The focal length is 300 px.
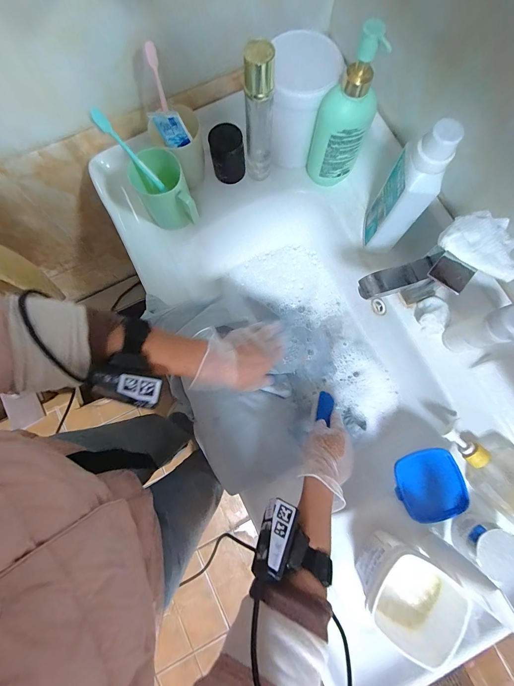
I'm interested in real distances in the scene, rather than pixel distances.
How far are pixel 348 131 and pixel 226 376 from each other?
1.259 feet

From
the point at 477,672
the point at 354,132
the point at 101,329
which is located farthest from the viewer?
the point at 477,672

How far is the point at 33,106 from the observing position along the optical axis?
0.423 meters

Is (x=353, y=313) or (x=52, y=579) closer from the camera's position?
(x=52, y=579)

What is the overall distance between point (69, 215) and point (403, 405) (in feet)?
2.520

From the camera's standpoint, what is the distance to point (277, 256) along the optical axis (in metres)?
0.615

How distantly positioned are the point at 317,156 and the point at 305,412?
437 millimetres

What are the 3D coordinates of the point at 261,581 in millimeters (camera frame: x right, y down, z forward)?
(5, 230, 285)

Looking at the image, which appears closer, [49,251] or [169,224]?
[169,224]

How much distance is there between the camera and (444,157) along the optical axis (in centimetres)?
32.9

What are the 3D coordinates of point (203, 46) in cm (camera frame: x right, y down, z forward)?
(-8.3, -46.3, 46.3)

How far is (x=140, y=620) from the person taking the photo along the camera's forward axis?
0.651ft

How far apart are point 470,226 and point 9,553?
0.484 m

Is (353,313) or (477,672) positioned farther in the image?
(477,672)

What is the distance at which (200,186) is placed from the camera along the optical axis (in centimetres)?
53.2

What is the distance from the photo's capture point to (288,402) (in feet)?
1.772

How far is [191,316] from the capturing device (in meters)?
0.460

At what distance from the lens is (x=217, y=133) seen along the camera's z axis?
18.54 inches

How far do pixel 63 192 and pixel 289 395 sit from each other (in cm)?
56.7

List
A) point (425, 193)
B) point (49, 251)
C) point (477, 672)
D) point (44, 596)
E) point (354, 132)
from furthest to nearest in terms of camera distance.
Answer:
point (477, 672), point (49, 251), point (354, 132), point (425, 193), point (44, 596)

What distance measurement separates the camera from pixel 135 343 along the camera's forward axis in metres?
0.312

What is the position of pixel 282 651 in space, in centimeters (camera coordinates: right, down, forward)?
(2.2, 26.2, 25.1)

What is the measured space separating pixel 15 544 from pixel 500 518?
0.578 m
